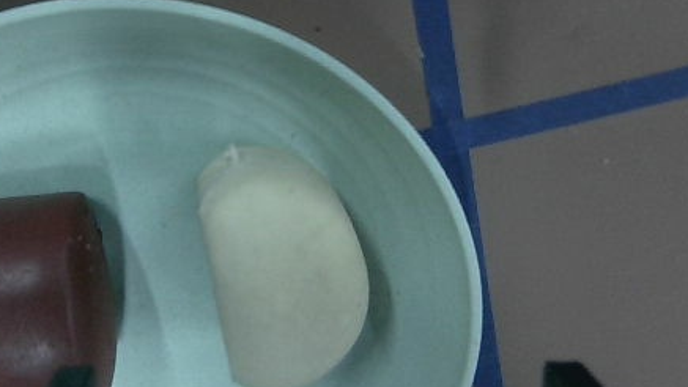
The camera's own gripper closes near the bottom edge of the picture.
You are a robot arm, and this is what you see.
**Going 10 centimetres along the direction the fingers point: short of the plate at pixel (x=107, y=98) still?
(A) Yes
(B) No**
B

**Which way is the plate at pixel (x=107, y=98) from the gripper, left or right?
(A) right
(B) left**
B

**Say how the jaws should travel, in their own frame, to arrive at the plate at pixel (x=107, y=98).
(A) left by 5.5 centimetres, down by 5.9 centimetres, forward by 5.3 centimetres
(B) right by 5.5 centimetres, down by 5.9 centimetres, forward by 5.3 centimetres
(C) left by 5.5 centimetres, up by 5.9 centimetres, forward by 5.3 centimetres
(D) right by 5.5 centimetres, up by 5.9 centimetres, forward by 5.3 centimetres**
C

